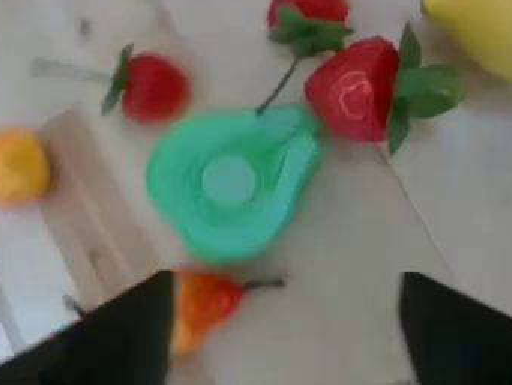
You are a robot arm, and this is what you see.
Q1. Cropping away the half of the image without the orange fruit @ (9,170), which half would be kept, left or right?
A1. Left

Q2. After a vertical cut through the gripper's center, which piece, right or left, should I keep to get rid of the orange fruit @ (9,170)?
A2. Right

